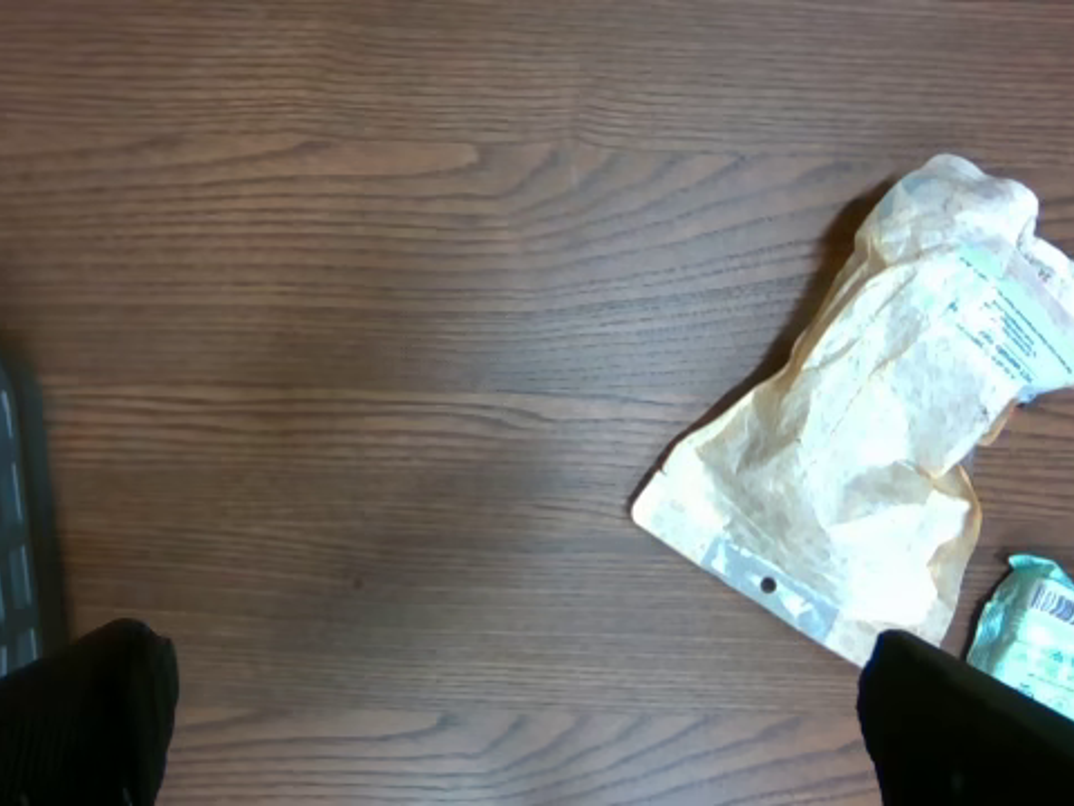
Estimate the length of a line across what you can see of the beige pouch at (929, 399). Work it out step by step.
Real span ~ 21.0 cm
Opposite edges: (745, 593), (1066, 256)
Span in pixels = sqrt((1066 - 745)**2 + (593 - 256)**2) = 465 px
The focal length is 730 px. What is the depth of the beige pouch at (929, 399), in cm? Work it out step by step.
Distance from the camera = focal length * real span / span in pixels = 730 * 21.0 / 465 = 33.0 cm
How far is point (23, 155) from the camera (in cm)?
35.4
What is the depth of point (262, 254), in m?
0.358
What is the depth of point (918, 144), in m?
0.364
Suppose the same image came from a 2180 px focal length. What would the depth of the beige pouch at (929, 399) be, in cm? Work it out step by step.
Distance from the camera = focal length * real span / span in pixels = 2180 * 21.0 / 465 = 98.5 cm
